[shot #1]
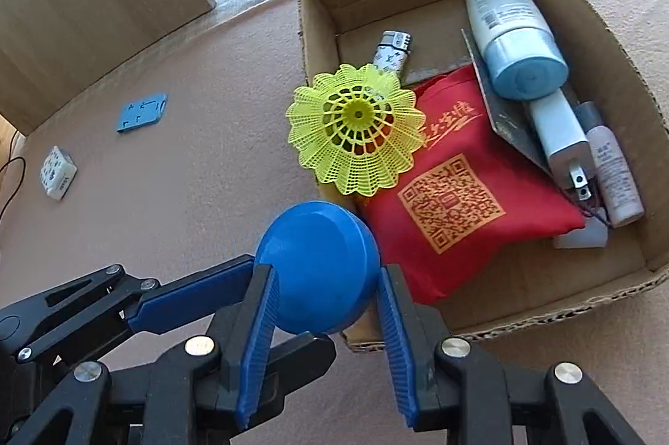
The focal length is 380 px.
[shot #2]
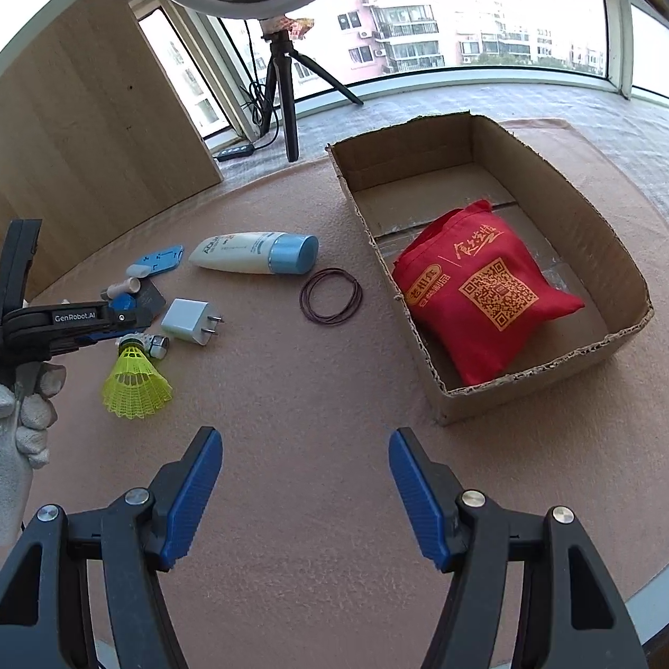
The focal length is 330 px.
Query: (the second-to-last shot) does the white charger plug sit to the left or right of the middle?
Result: Right.
